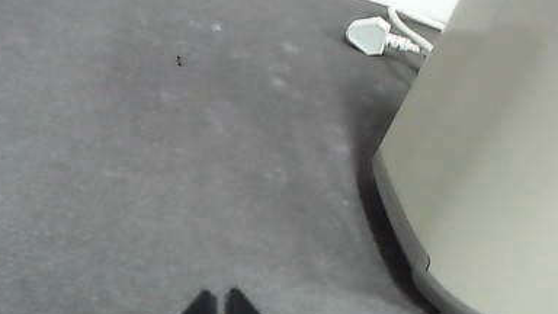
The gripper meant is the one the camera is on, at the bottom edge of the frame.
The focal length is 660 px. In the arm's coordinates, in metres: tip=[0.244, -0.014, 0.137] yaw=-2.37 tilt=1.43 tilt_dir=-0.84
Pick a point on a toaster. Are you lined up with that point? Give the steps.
Toaster: pixel (531, 164)
Going straight down, the gripper lands: below the image
Gap right in the image ≈ 0.139 m
Gap up in the image ≈ 0.145 m
Image right, in the arm's axes = (cos(yaw), sin(yaw)) = (cos(-2.37), sin(-2.37)) = (-0.717, -0.697)
Image up, in the arm's axes = (-sin(yaw), cos(yaw)) = (0.697, -0.717)
Move = gap right · image right + gap up · image up = 0.139 · (-0.717, -0.697) + 0.145 · (0.697, -0.717) = (0.001, -0.201) m
New position = tip + move = (0.244, -0.014) + (0.001, -0.201) = (0.245, -0.215) m
Distance to move = √(0.001² + (-0.201)²) = 0.201 m
Lined up (within 0.02 m)? 0.201 ≥ 0.02, so no
